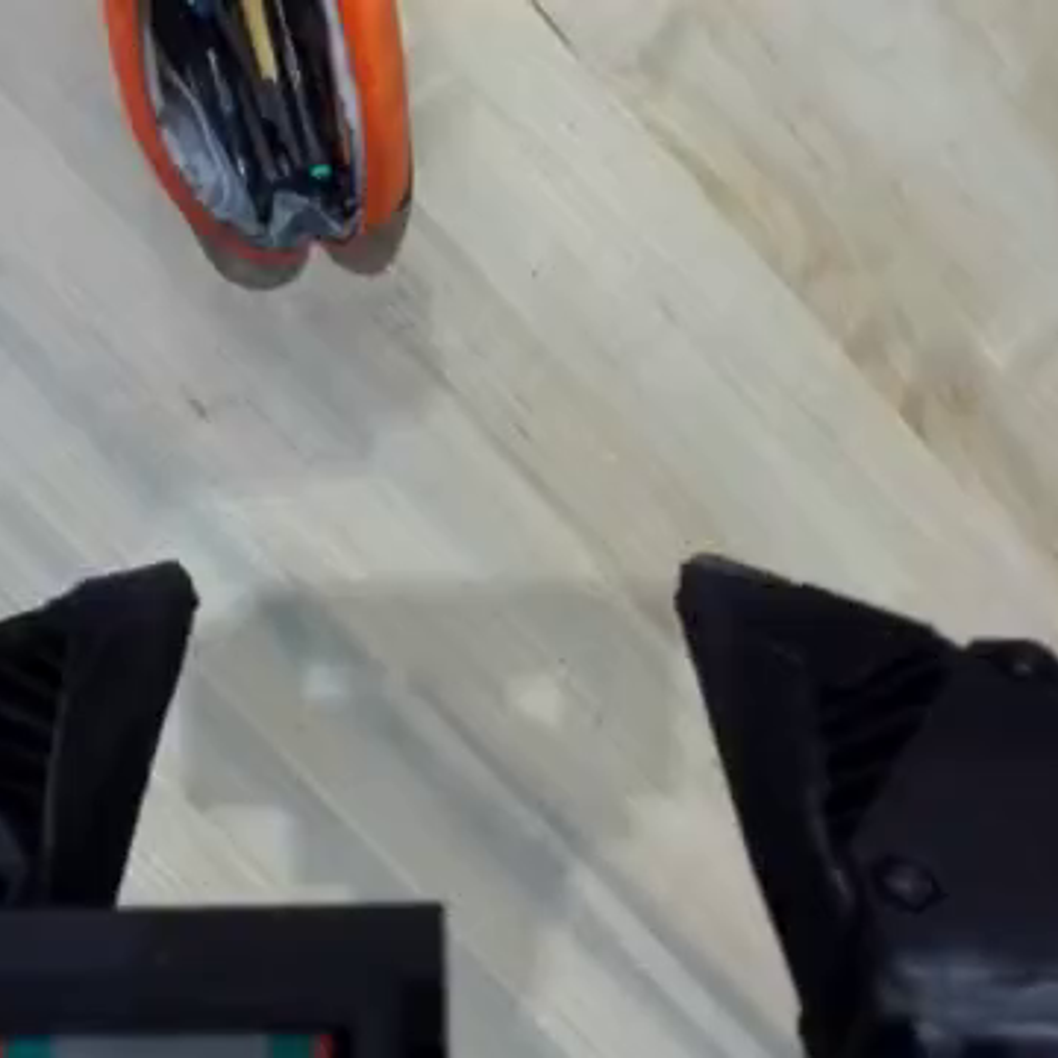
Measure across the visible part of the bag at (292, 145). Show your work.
Actual span ≈ 8.7 cm
Edge pixels: (139, 145), (409, 145)
Span in the image = 409 − 139 = 270 px
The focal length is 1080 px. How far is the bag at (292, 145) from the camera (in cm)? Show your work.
Distance = focal length × actual span / span in the image = 1080 × 8.7 / 270 = 34.8 cm
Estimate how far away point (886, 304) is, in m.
0.45
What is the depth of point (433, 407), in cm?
42.8
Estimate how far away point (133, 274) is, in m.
0.41
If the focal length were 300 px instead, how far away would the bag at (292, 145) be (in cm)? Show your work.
Distance = focal length × actual span / span in the image = 300 × 8.7 / 270 = 9.7 cm
